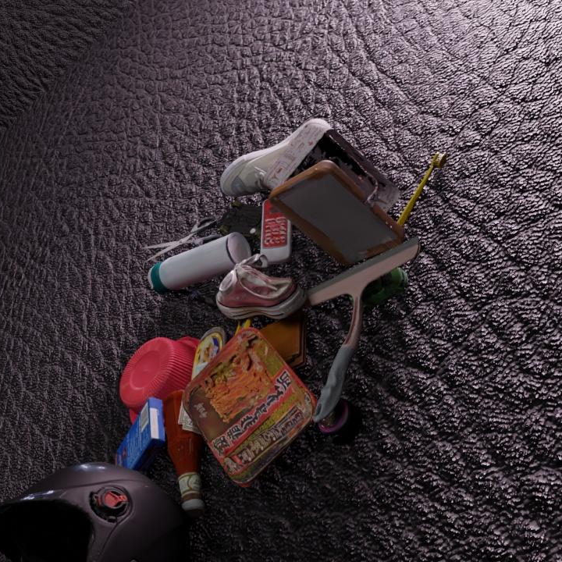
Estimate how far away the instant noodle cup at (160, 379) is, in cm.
126.0
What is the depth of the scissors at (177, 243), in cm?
144.8
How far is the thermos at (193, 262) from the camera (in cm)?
137.1
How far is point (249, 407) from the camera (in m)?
0.983
